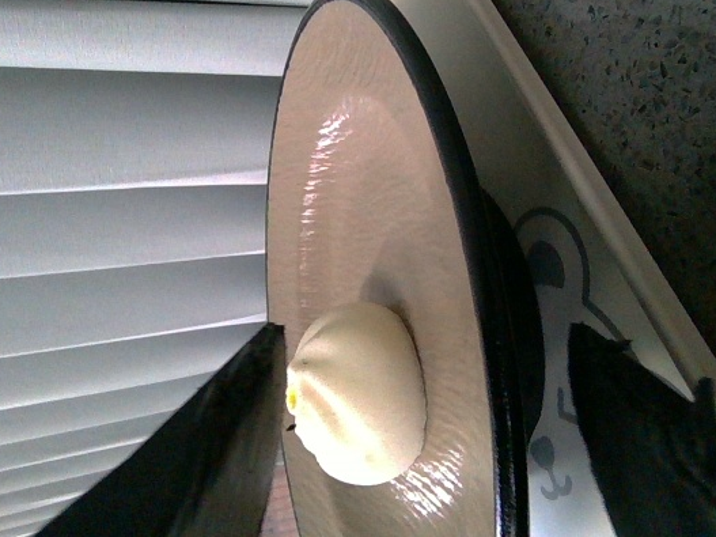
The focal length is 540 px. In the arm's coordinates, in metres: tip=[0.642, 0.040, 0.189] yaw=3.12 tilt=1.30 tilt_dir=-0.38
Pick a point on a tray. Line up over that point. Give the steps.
Tray: at (534, 157)
Where the gripper would land: (413, 338)
Offset right in the picture: about -0.036 m (as if seen from straight overhead; perspective puts the point's pixel right of the landing spot)
Offset up in the picture: about 0.031 m
Picture right, in the arm's axes = (cos(yaw), sin(yaw)) = (cos(3.12), sin(3.12)) = (-1.000, 0.022)
Picture up, in the arm's axes = (-sin(yaw), cos(yaw)) = (-0.022, -1.000)
Move = offset right * picture right + offset up * picture up = -0.036 * (-1.000, 0.022) + 0.031 * (-0.022, -1.000) = (0.035, -0.032) m
Goal = tip + move = (0.642, 0.040) + (0.035, -0.032) = (0.677, 0.008) m
Length of the move = sqrt(0.035^2 + (-0.032)^2) = 0.047 m
Already lined up (within 0.02 m)? 0.047 >= 0.02, so no
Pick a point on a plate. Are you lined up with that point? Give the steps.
Plate: at (345, 226)
Where the gripper would land: (413, 338)
Offset right in the picture: about -0.140 m
Offset up in the picture: about -0.006 m (as if seen from straight overhead; perspective puts the point's pixel above the landing spot)
Picture right, in the arm's axes = (cos(yaw), sin(yaw)) = (cos(3.12), sin(3.12)) = (-1.000, 0.022)
Picture up, in the arm's axes = (-sin(yaw), cos(yaw)) = (-0.022, -1.000)
Move = offset right * picture right + offset up * picture up = -0.140 * (-1.000, 0.022) + (-0.006) * (-0.022, -1.000) = (0.140, 0.003) m
Goal = tip + move = (0.642, 0.040) + (0.140, 0.003) = (0.782, 0.043) m
Length of the move = sqrt(0.140^2 + 0.003^2) = 0.140 m
Lined up (within 0.02 m)? 0.140 >= 0.02, so no
